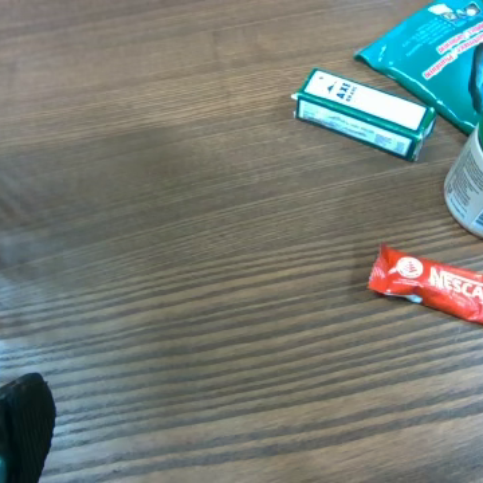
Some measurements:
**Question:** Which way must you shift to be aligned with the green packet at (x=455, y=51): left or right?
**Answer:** right

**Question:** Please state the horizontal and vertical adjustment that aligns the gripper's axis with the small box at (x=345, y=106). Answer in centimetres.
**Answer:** right: 4.5 centimetres, up: 2.4 centimetres

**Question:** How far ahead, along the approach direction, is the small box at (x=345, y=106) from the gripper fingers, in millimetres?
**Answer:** 241 millimetres

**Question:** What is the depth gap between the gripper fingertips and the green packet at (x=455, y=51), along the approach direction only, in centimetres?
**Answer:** 30.8 centimetres

